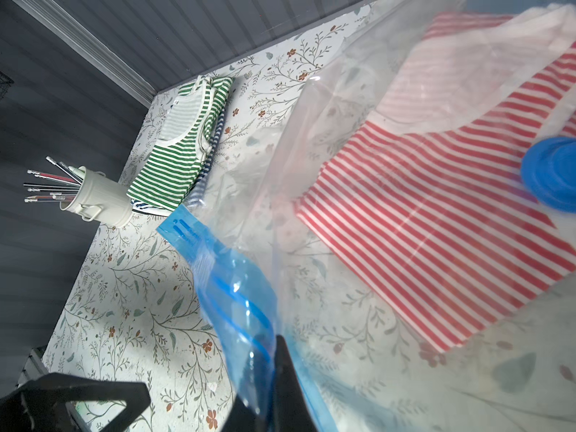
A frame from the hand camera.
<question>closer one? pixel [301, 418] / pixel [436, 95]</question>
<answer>pixel [301, 418]</answer>
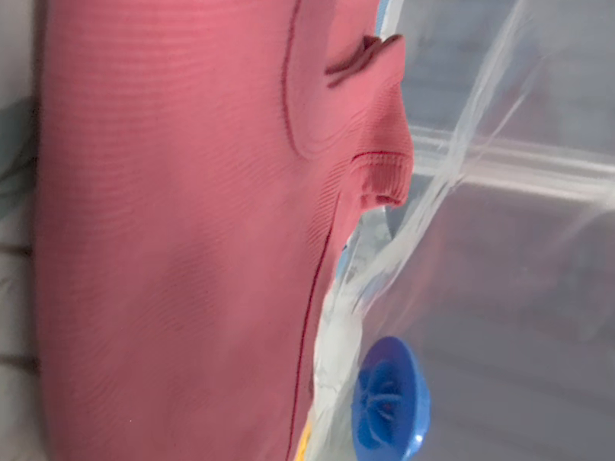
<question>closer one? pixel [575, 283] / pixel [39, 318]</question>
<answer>pixel [39, 318]</answer>
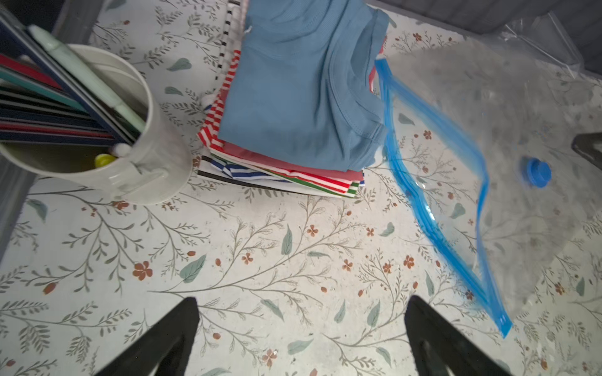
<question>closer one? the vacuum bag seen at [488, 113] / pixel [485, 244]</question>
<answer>pixel [485, 244]</answer>
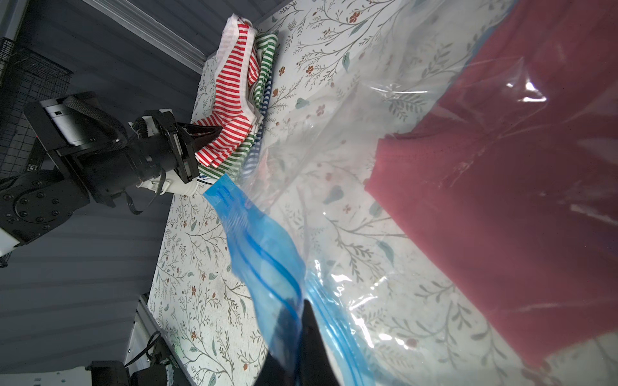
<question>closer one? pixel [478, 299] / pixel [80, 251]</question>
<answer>pixel [478, 299]</answer>
